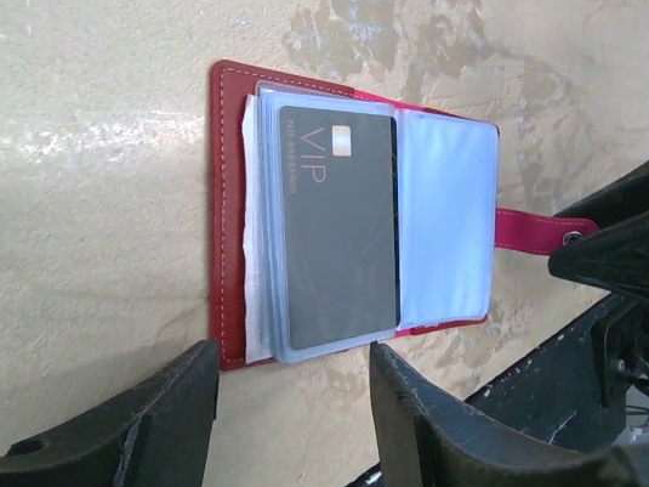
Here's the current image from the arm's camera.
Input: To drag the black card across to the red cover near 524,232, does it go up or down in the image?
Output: Down.
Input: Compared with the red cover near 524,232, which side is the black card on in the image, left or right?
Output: Left.
